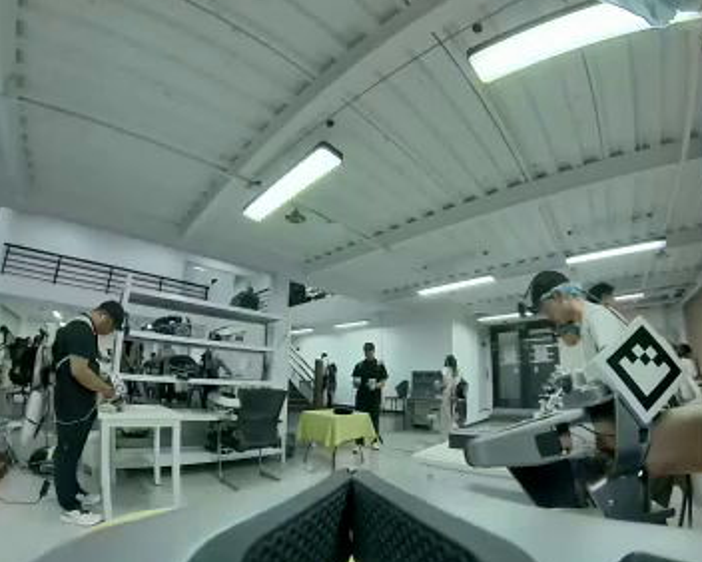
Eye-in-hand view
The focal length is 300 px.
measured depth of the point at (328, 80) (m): 1.80
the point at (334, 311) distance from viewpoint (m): 6.43
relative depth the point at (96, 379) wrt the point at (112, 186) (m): -1.20
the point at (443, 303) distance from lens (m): 5.78
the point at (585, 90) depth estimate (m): 1.68
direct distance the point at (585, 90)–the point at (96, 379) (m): 3.89
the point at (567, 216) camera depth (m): 3.21
